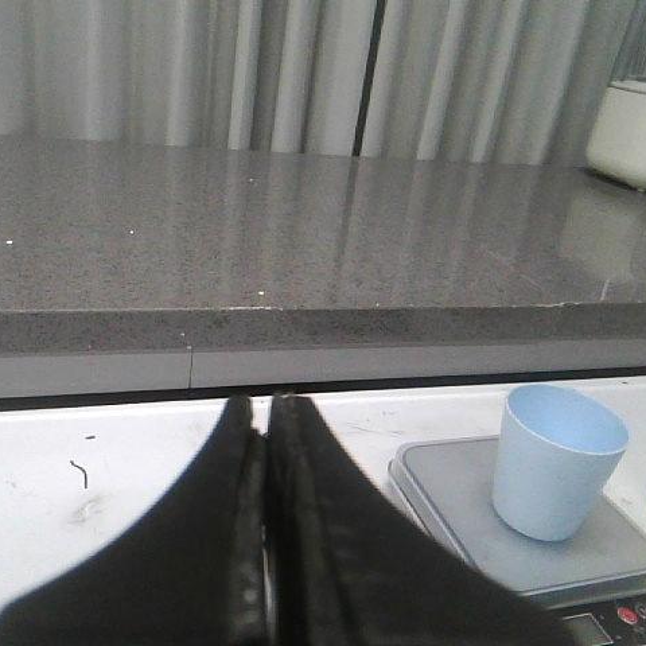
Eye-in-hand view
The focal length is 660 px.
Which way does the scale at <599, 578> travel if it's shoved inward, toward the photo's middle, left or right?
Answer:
left
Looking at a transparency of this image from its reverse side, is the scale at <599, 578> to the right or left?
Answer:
left
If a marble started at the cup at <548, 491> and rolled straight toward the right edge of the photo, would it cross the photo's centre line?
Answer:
no
